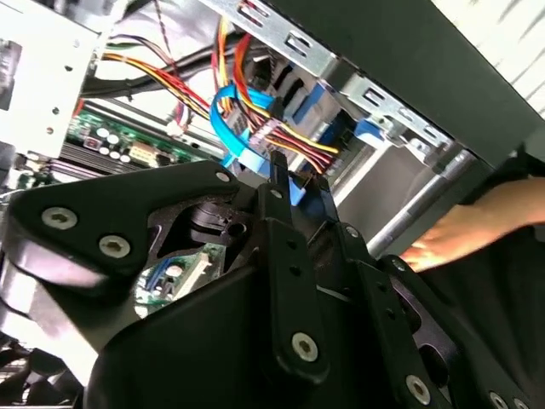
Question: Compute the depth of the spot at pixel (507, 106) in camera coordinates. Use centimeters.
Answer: 17.7

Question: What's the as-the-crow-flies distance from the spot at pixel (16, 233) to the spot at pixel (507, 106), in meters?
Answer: 0.215

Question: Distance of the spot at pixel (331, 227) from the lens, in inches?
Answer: 5.1

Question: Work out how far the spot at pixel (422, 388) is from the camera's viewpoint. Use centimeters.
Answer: 6.8

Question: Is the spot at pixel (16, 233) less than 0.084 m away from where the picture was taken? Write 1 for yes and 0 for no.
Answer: 1

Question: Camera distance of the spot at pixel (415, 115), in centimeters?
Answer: 17.2

